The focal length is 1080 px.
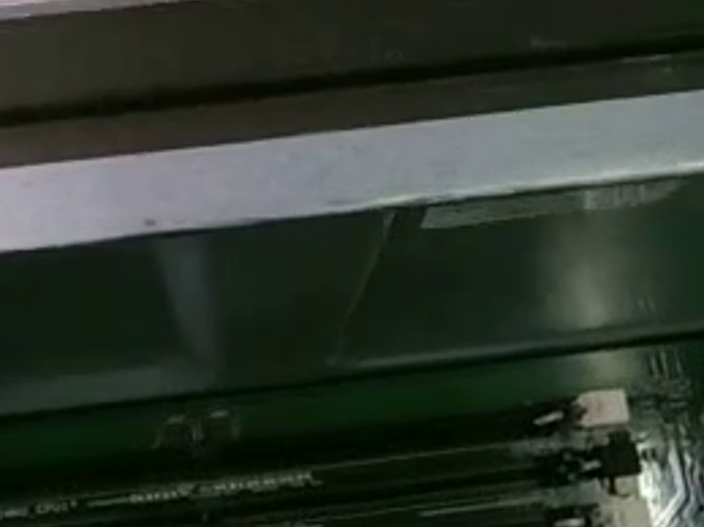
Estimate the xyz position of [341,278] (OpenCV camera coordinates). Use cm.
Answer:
(-0.2, 0.2, 15.0)

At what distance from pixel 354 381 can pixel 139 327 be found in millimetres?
64

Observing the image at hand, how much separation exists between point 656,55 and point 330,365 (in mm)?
134

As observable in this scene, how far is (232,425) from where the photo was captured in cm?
22.2

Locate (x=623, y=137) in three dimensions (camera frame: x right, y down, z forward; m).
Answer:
(0.021, -0.010, 0.084)

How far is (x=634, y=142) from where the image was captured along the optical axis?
8.4cm

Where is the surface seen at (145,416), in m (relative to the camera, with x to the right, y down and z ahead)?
(-0.043, 0.032, 0.221)

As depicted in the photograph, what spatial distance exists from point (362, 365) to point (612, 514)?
0.179 feet

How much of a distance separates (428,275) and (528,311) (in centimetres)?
4.2

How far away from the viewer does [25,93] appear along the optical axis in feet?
0.260

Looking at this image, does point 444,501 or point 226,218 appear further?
point 444,501

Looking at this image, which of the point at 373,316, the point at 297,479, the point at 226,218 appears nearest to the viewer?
the point at 226,218

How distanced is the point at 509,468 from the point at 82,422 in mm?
87

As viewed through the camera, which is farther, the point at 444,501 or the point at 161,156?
the point at 444,501

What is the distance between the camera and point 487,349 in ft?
0.743

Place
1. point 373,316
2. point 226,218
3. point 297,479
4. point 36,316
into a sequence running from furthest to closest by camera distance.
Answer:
point 297,479 > point 373,316 > point 36,316 > point 226,218

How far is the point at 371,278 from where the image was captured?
153 mm

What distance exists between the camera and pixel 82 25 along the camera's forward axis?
8.1 cm

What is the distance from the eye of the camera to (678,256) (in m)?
0.168

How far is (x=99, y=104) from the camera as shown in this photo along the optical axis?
0.080m

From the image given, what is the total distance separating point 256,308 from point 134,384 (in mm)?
61

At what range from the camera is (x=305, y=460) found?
22.2 centimetres
